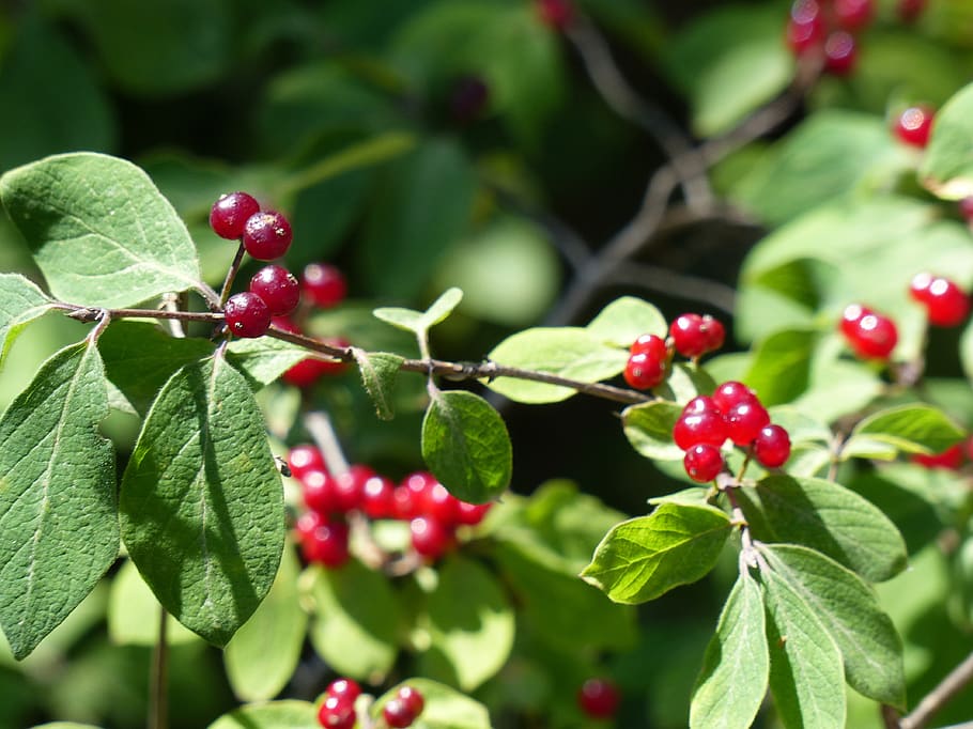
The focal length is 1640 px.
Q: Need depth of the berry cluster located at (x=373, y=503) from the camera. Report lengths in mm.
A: Estimated at 309 mm.
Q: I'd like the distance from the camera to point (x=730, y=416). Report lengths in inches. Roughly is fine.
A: 9 in, roughly.
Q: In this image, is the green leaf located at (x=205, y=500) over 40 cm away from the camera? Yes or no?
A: no
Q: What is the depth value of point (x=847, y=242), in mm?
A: Point (x=847, y=242) sits about 332 mm away.
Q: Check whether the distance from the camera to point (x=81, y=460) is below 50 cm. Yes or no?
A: yes
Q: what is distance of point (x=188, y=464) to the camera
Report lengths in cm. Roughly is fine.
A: 21 cm from the camera.
